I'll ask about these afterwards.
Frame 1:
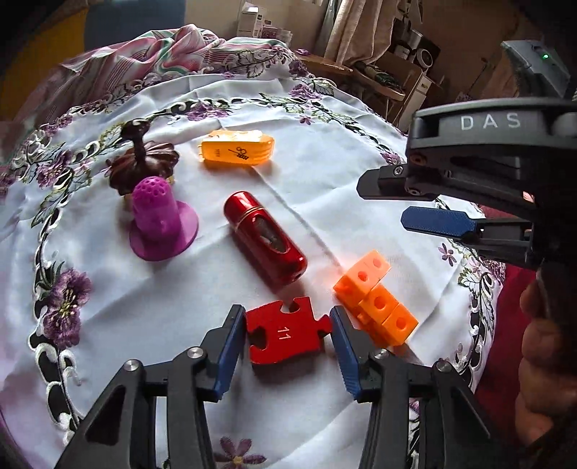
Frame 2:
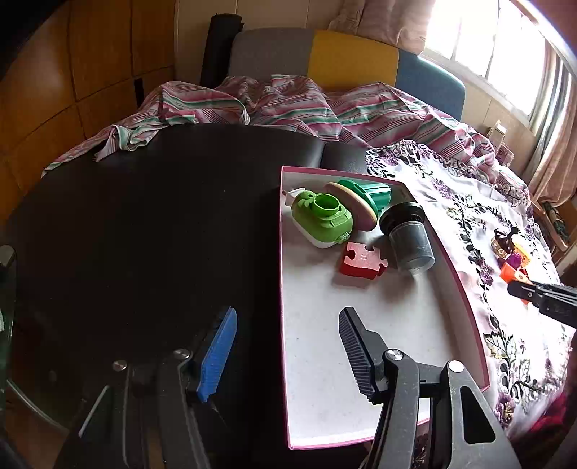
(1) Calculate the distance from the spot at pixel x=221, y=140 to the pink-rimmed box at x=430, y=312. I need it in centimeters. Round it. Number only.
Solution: 46
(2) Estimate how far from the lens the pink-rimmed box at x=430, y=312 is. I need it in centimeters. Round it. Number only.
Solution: 19
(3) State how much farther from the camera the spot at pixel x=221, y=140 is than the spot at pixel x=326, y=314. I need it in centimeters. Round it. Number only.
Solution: 22
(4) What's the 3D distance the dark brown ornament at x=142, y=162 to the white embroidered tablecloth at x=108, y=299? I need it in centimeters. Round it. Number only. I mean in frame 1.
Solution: 10
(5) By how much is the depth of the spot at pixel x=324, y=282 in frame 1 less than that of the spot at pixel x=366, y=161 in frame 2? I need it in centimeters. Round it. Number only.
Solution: 24
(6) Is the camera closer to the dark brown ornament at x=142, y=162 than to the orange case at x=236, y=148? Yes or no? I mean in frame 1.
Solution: yes
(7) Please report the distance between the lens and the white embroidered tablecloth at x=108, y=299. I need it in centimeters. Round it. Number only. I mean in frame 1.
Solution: 11
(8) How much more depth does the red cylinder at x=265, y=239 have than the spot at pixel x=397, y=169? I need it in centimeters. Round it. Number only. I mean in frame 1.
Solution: 4
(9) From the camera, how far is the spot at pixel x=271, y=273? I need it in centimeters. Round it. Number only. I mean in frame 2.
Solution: 21
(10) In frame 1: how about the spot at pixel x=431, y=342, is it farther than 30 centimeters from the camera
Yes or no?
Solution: no
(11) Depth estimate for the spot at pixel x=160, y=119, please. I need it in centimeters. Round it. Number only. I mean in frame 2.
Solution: 45
